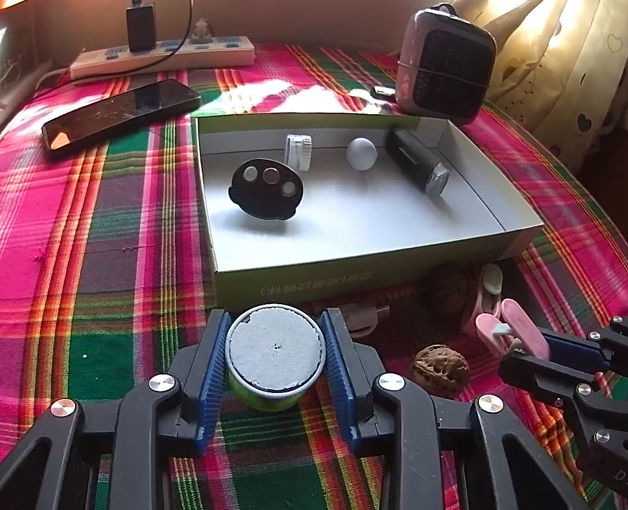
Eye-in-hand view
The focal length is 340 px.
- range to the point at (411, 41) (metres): 0.308
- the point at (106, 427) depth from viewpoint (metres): 0.062
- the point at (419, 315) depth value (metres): 0.193
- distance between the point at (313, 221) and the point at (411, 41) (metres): 0.255
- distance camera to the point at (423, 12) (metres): 0.288
